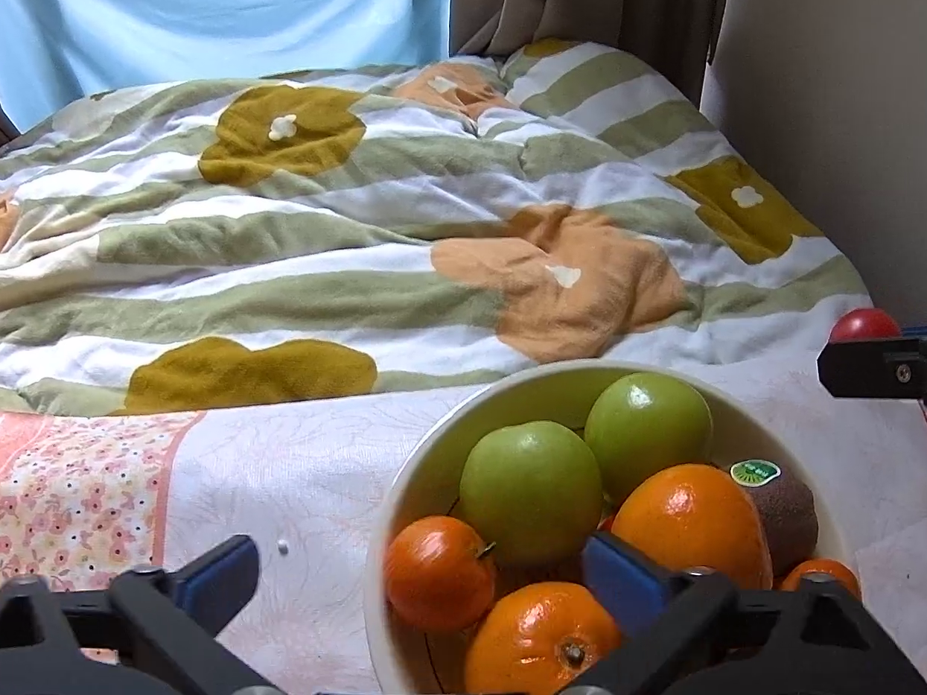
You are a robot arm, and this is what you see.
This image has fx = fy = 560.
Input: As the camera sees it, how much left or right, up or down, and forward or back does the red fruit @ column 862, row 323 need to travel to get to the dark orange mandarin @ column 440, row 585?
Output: 14 centimetres to the left, 9 centimetres down and 3 centimetres forward.
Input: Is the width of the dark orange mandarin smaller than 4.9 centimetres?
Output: Yes.
